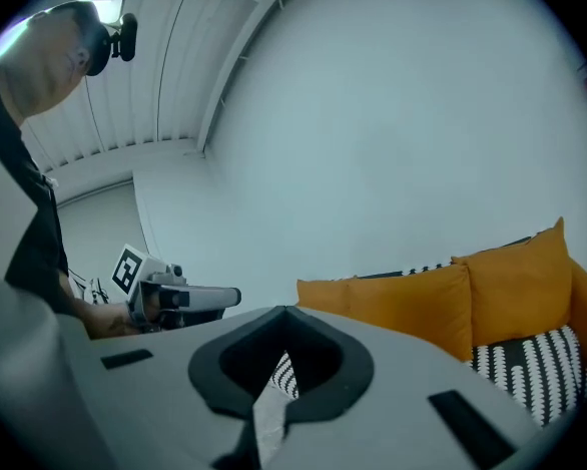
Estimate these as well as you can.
the surface at column 163, row 140 → the surface at column 397, row 324 length (m)	2.94
the surface at column 397, row 324 range from camera (m)	0.58
distance the surface at column 410, row 288 to the surface at column 286, row 276 (m)	1.07
depth at the surface at column 163, row 140 (m)	1.44
